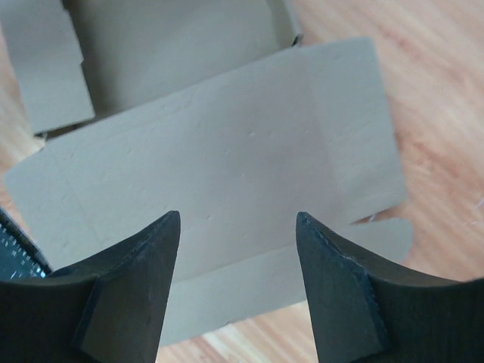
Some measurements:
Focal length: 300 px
Prompt: How much lateral travel brings the tool tip in line with the cardboard @ x=237, y=151? I need it in cm.
Response: right: 0.4

Prompt: Give the along-axis distance from the fingertip plane to the cardboard @ x=237, y=151. I need it in cm.
Response: 11.7

